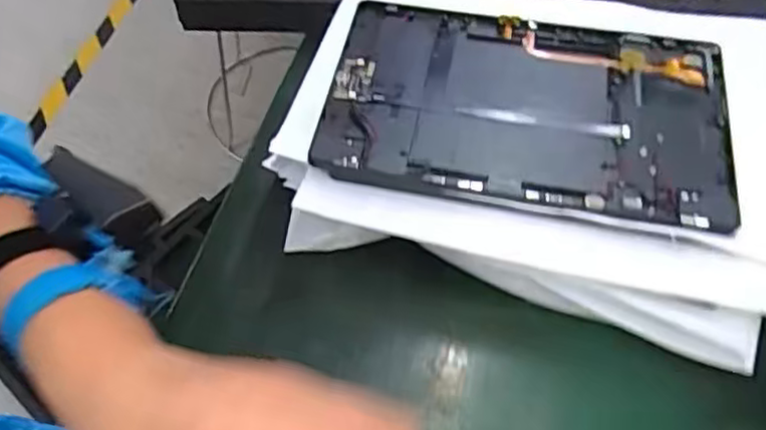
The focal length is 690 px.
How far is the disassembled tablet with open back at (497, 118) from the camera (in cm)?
41.1
